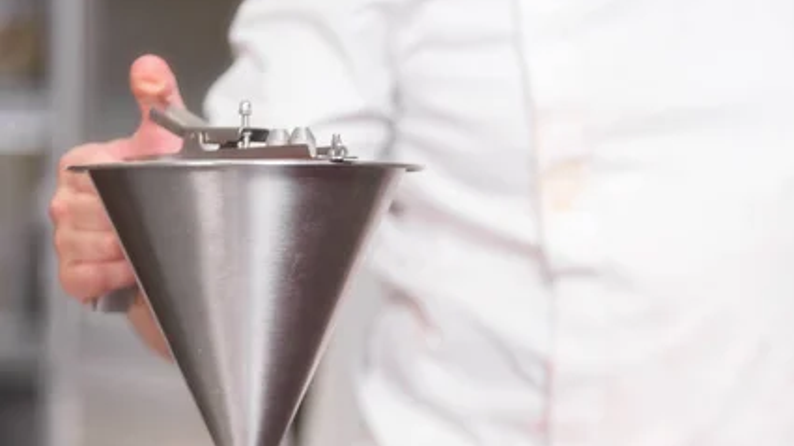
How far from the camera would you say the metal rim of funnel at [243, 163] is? ~1.51 metres
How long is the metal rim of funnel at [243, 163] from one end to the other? ~0.18 metres
